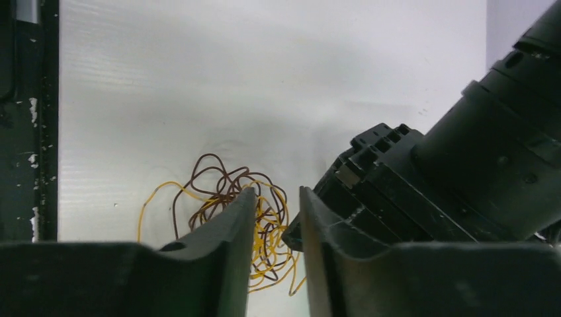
(1) From where this photo was taken, how far away is the spot at x=203, y=300 in millimeters? Reply in plain English.
Solution: In camera coordinates, the spot at x=203, y=300 has a depth of 61 millimetres.
(2) The spot at x=485, y=45 and the spot at x=470, y=217: distance in millimeters? Reply in plain English.
Solution: Going straight from the spot at x=485, y=45 to the spot at x=470, y=217 covers 641 millimetres.
(3) Need depth of the spot at x=470, y=217 from the camera. (in millimeters) Reply in plain English.
Solution: The distance from the camera to the spot at x=470, y=217 comes out to 107 millimetres.
(4) Camera-wise, the spot at x=98, y=207 or the spot at x=324, y=47, which is closer? Reply in plain English.
Solution: Weighing the spot at x=98, y=207 against the spot at x=324, y=47 for camera distance, the nearer is the spot at x=98, y=207.
(5) does the spot at x=266, y=156 sit further than 110 millimetres away from the lens
Yes or no?
Solution: yes
(6) I need to know if the spot at x=198, y=220 is closer than 200 millimetres to the camera. Yes or no?
Solution: no
